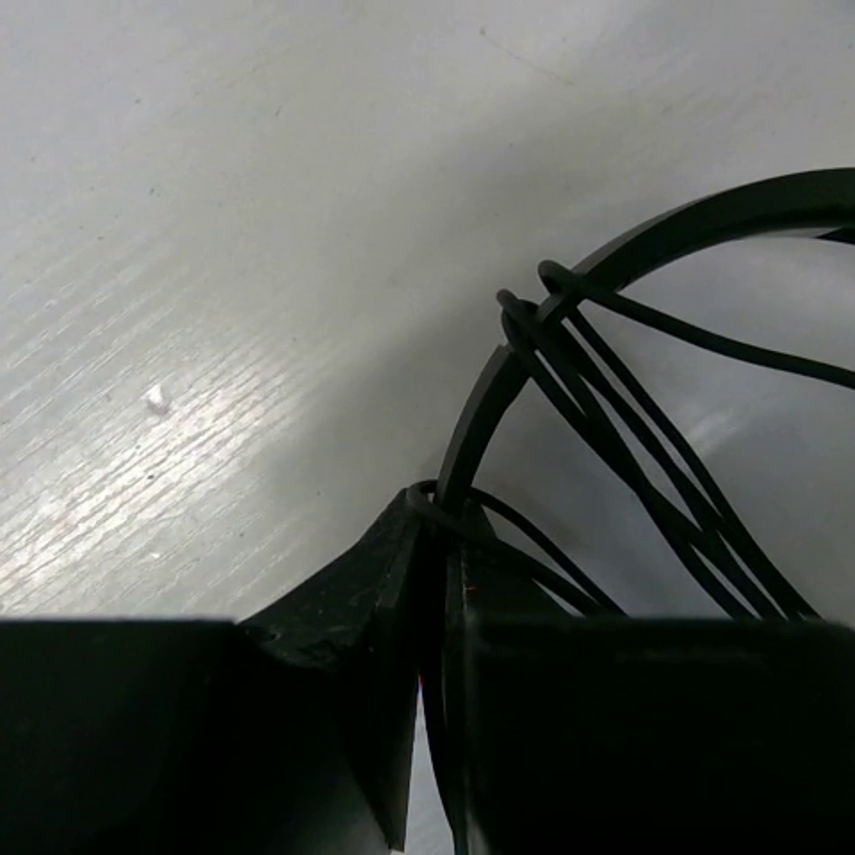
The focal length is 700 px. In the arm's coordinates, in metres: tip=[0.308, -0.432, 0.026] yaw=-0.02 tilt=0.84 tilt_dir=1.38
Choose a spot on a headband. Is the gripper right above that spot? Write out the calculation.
Headband: pixel (681, 214)
Going straight down, the gripper lands at: (433, 505)
Offset right in the picture ≈ 0.031 m
Offset up in the picture ≈ 0.053 m
Picture right, in the arm's axes = (cos(yaw), sin(yaw)) = (cos(-0.02), sin(-0.02)) = (1.000, -0.020)
Picture up, in the arm's axes = (-sin(yaw), cos(yaw)) = (0.020, 1.000)
Move = offset right × picture right + offset up × picture up = 0.031 × (1.000, -0.020) + 0.053 × (0.020, 1.000) = (0.032, 0.052) m
New position = tip + move = (0.308, -0.432) + (0.032, 0.052) = (0.340, -0.380) m
Length of the move = √(0.032² + 0.052²) = 0.061 m
Lined up (within 0.02 m)? 0.061 ≥ 0.02, so no
